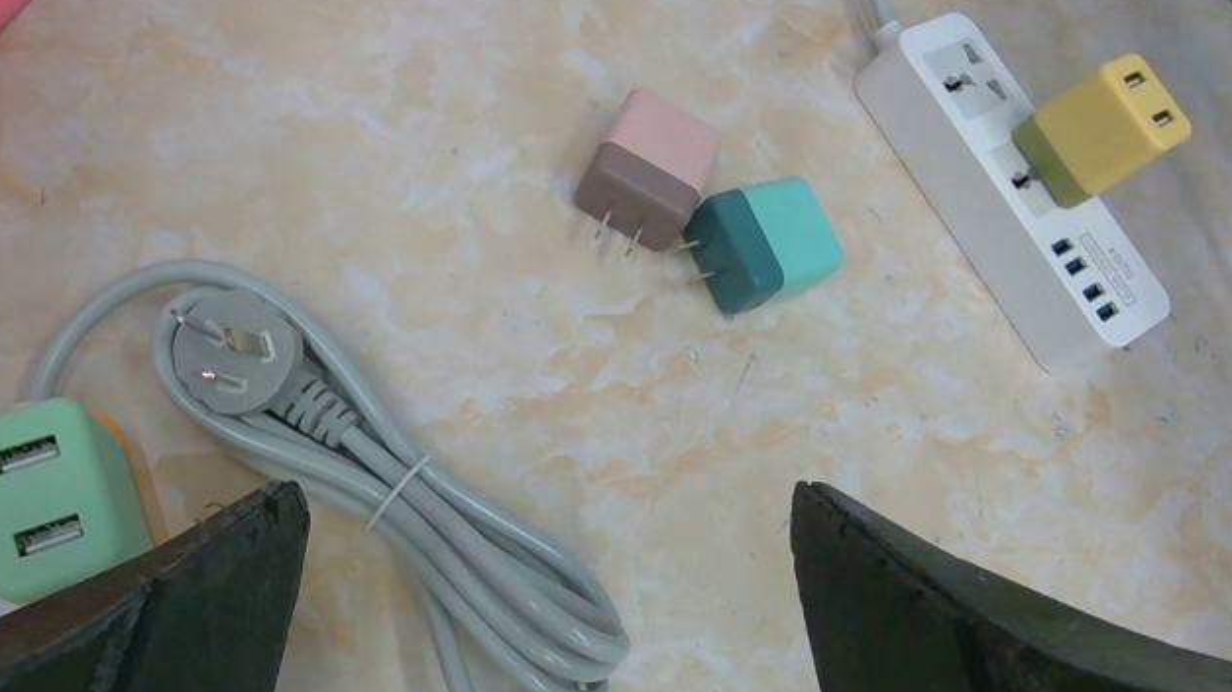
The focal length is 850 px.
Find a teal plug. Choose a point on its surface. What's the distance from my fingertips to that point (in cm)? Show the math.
Where the fingertips would meet: pixel (546, 505), depth ~ 14.9 cm
Teal plug: pixel (767, 248), depth ~ 30.5 cm
Forward = object depth - fingertip depth = 30.5 - 14.9 = 15.6 cm
Right of the fingertips ~ 7.9 cm
Down from the fingertips ~ -7.2 cm
Total distance = sqrt(forward**2 + right**2 + down**2) = sqrt(15.6**2 + 7.9**2 + (-7.2)**2) = 18.9 cm
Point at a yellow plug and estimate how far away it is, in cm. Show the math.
Pixel: (1113, 120)
Opposite edges: (1072, 86), (1127, 173)
Span in pixels = sqrt((1127 - 1072)**2 + (173 - 86)**2) = 103 px
Physical span ~ 3.9 cm
Depth = focal length * physical span / span in pixels = 850 * 3.9 / 103 = 32.2 cm
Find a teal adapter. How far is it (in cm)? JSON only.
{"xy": [61, 527], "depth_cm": 17.4}
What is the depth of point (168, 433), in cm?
25.6
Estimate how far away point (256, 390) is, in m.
0.232
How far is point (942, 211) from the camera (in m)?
0.367
